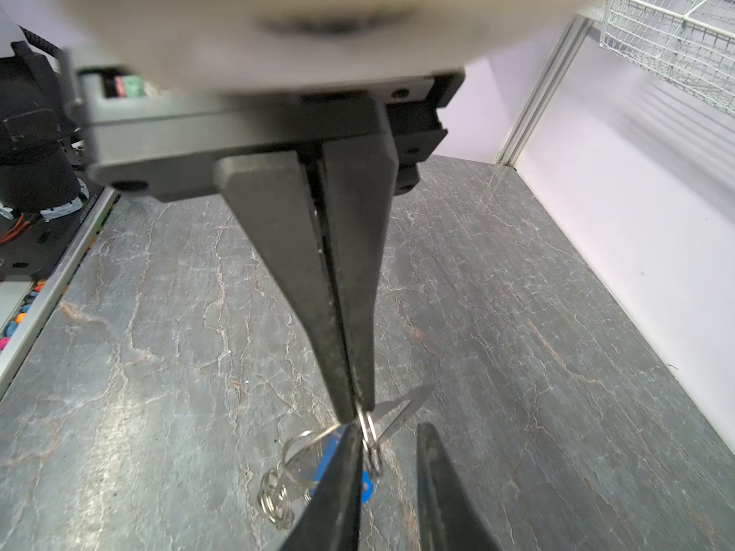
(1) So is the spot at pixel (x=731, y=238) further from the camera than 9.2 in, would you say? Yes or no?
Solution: yes
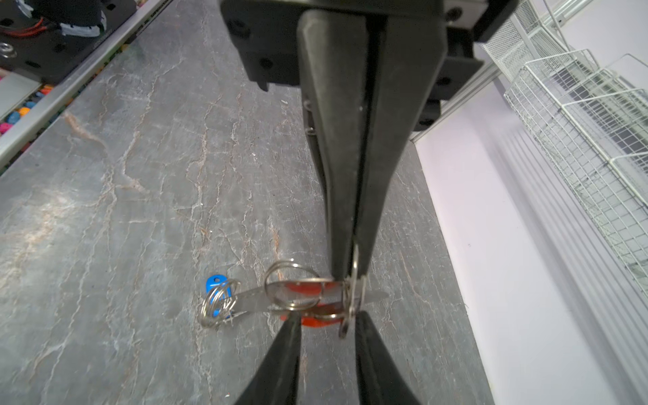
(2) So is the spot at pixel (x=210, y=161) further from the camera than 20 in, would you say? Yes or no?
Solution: no
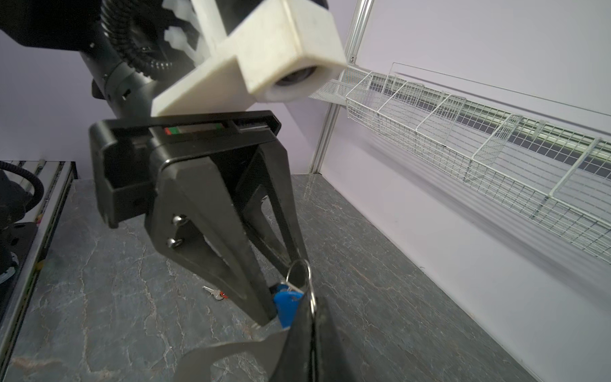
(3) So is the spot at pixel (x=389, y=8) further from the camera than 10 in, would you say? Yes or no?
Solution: yes
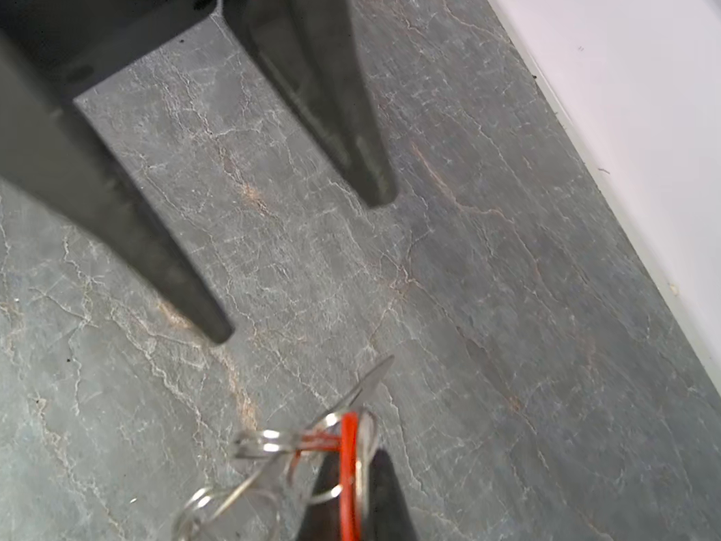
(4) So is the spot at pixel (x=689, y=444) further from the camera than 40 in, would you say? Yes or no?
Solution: no
